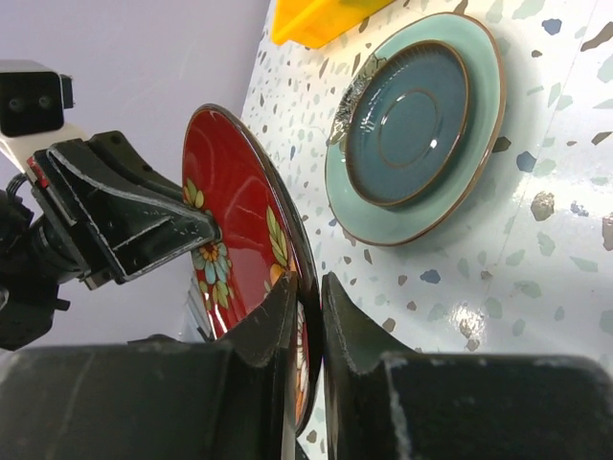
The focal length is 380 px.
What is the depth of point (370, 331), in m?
0.09
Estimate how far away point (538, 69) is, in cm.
24.9
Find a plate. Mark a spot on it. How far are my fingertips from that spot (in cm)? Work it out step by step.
Where the fingertips would meet: at (310, 281), depth ≈ 14.9 cm
Plate: at (409, 115), depth ≈ 32.4 cm
Ahead = object depth − fingertip depth = 32.4 − 14.9 = 17.5 cm
Right of the fingertips ≈ 8.4 cm
Down from the fingertips ≈ -12.2 cm
Distance = √(ahead² + right² + down²) = √(17.5² + 8.4² + (-12.2)²) = 22.9 cm
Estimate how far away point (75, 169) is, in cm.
23.6
